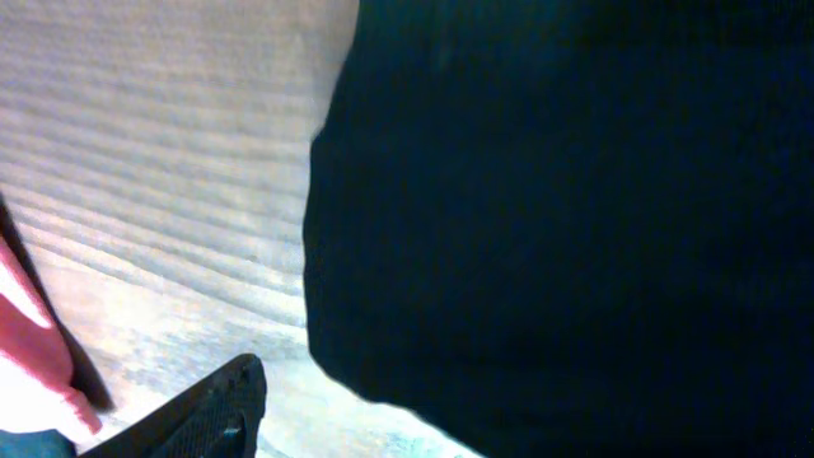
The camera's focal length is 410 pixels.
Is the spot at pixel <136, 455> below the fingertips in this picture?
Yes.
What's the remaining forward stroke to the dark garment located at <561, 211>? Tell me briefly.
0.3 in in the pointing direction.
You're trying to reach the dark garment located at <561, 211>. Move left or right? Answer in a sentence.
I'm going with right.
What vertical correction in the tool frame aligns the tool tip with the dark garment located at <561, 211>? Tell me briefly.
1.5 in up.
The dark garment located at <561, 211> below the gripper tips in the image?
No.
